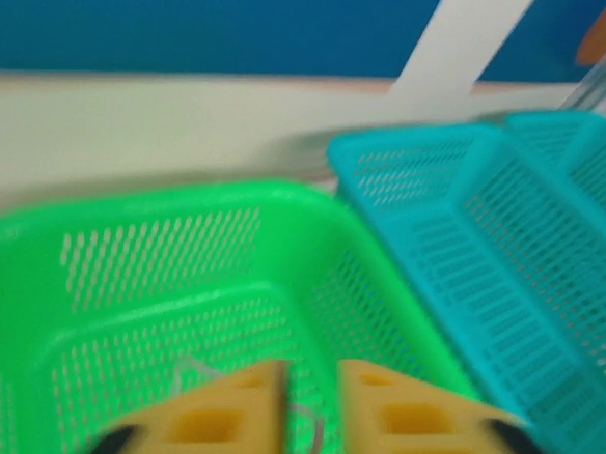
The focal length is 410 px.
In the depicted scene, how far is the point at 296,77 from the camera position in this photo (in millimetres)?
346

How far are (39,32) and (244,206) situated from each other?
0.517 ft

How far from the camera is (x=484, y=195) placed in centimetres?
47.6

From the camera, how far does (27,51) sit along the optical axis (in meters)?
0.24

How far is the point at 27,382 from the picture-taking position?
0.782 feet

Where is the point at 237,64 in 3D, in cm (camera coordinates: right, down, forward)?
(-5.0, -12.3, 31.0)

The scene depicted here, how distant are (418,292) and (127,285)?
199 millimetres

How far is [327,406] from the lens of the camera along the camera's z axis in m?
0.30

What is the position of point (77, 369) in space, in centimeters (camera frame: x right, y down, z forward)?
(-14.6, 9.2, 26.3)

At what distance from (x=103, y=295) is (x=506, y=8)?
44.2 centimetres

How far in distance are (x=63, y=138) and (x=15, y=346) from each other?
0.477ft

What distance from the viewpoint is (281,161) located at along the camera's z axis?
1.389 feet

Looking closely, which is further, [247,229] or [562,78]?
[562,78]

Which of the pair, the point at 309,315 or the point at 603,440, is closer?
the point at 309,315

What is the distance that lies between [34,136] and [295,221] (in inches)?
7.53

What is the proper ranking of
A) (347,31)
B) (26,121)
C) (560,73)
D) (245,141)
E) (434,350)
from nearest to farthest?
(434,350) → (26,121) → (347,31) → (245,141) → (560,73)

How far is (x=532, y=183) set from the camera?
0.44m

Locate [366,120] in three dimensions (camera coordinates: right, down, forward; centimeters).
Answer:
(6.8, -11.3, 43.5)

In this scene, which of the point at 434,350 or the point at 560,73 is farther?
the point at 560,73

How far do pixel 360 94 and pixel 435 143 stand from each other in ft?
0.30

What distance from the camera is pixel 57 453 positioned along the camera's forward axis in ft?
0.76

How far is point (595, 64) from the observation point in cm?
57.2

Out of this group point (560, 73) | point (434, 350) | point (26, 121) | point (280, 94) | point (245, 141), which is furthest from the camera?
point (560, 73)
